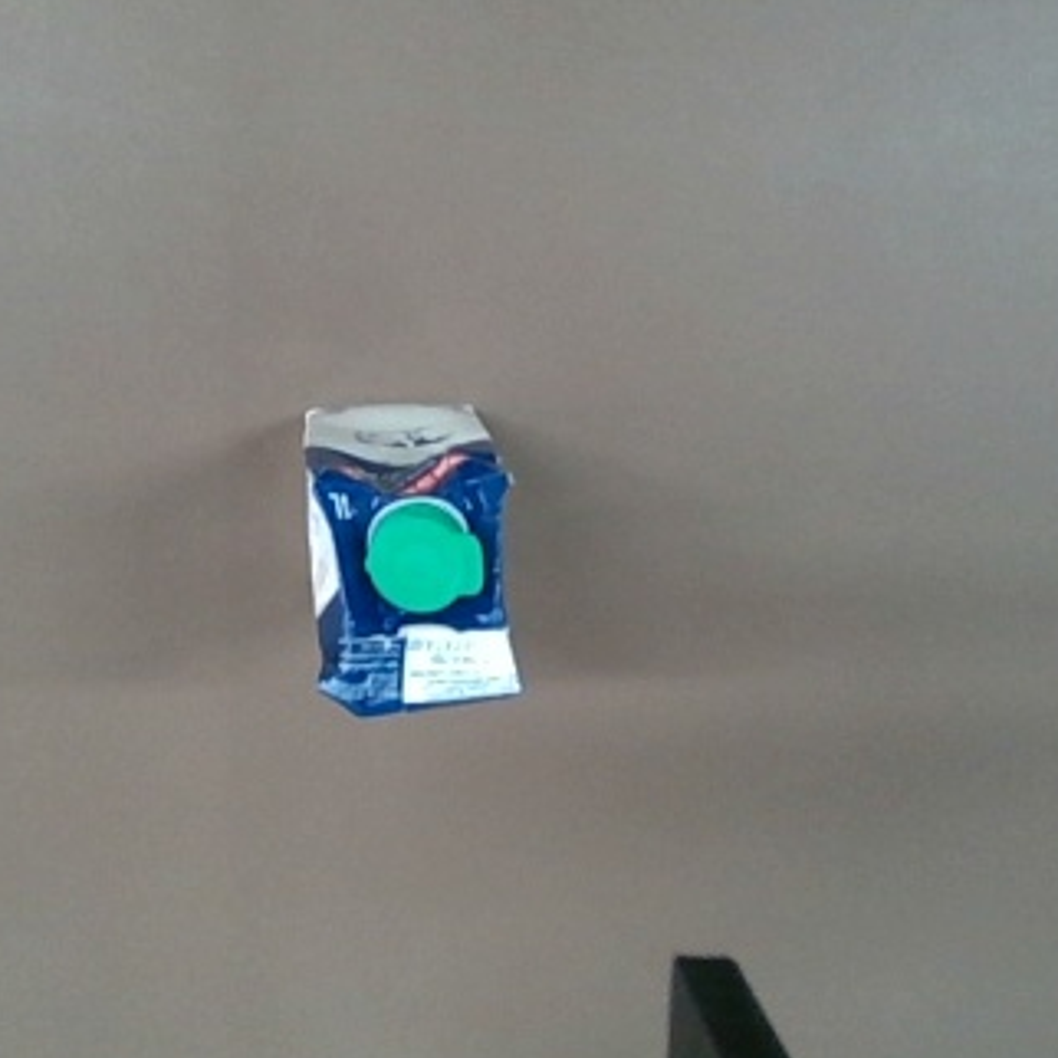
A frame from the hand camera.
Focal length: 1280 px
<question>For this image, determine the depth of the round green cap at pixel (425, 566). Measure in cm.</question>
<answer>38.2 cm.</answer>
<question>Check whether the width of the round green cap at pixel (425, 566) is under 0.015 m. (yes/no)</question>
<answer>No.</answer>
